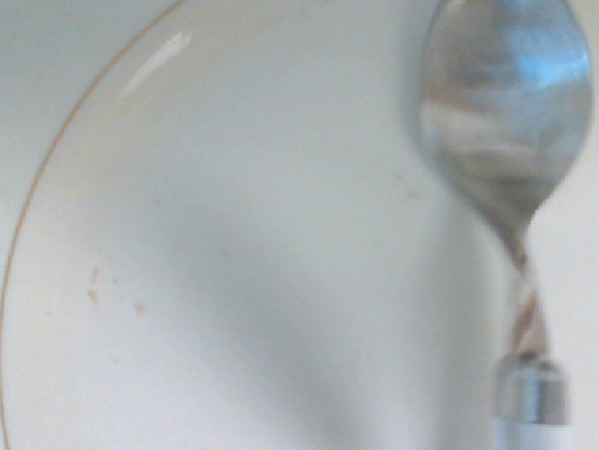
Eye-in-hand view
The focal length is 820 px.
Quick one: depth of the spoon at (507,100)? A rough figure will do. The spoon at (507,100) sits about 17 cm away.
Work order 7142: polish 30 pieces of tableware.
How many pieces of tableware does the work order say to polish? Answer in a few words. 30 pieces
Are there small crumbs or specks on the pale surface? Yes, a few
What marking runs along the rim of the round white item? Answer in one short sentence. A thin brownish-gold line runs along the rim.
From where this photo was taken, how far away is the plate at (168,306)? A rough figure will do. I'd say 18 cm.
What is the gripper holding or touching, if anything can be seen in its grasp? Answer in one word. Unclear
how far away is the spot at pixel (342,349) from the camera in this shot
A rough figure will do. It's 18 cm away.
